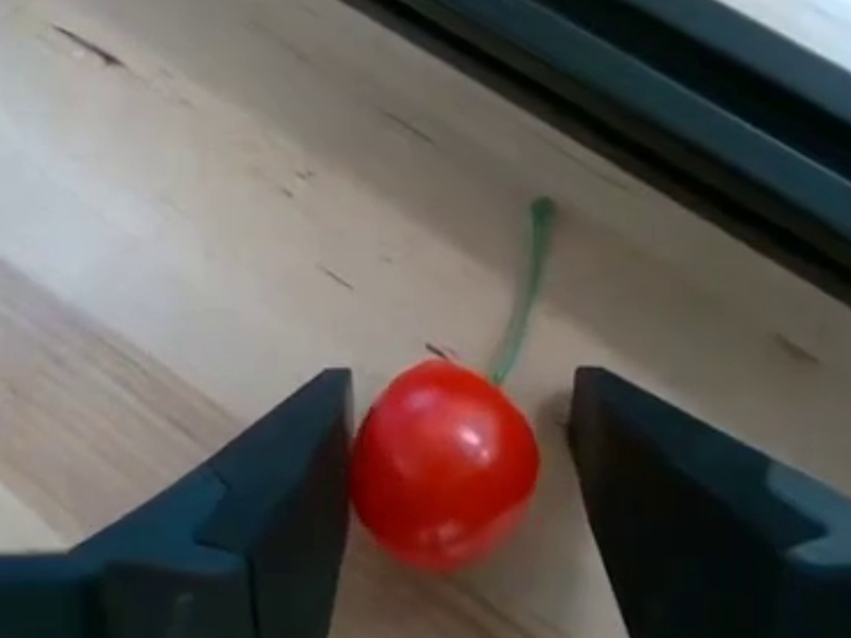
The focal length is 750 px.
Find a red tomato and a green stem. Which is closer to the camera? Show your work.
Red tomato: pixel (442, 444), depth ≈ 9.3 cm
Green stem: pixel (539, 211), depth ≈ 11.8 cm
Comparison: 9.3 < 11.8
Answer: red tomato
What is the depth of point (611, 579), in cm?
9.1
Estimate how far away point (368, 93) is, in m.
0.126
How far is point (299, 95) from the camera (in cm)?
12.7
